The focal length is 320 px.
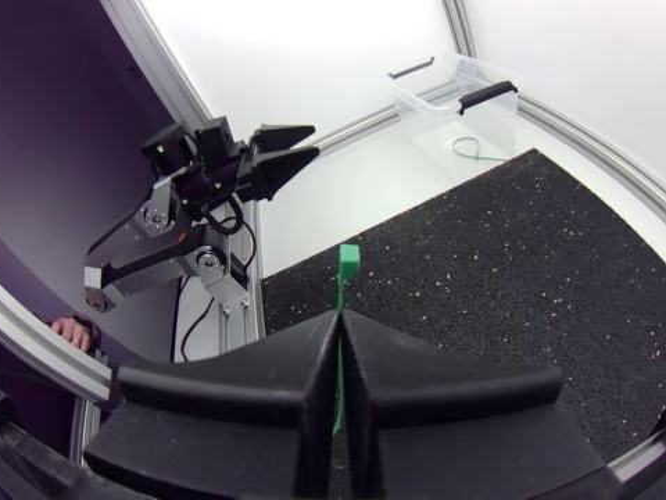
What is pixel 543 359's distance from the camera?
29.1 centimetres

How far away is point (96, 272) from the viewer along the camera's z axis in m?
0.43

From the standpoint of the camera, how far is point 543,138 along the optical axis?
1.727 feet

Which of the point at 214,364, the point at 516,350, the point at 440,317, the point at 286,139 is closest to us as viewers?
the point at 214,364

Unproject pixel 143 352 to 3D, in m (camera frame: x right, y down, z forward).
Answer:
(-1.038, 0.569, 1.443)

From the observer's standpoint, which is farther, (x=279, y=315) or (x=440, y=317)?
(x=279, y=315)

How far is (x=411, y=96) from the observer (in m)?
0.47

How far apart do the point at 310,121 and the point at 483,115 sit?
44.0cm

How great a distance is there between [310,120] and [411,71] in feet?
0.97

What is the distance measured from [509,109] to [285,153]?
395mm

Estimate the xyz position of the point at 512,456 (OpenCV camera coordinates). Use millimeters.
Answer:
(23, 28, 30)

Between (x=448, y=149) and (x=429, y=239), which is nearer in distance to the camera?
(x=429, y=239)

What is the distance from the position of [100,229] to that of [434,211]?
1.76 metres

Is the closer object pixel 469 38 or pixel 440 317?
pixel 440 317

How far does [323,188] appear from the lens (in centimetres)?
71.3

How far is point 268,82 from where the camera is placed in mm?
686

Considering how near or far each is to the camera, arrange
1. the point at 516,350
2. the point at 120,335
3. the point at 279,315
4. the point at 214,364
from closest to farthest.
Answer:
the point at 214,364 → the point at 516,350 → the point at 279,315 → the point at 120,335

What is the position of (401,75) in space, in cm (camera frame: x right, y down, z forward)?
(14.9, -38.2, 60.7)

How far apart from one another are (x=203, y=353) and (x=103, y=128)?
1974mm

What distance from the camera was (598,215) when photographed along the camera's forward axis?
356mm

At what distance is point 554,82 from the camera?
0.47 m

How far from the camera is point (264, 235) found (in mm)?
691

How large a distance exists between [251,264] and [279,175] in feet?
0.87
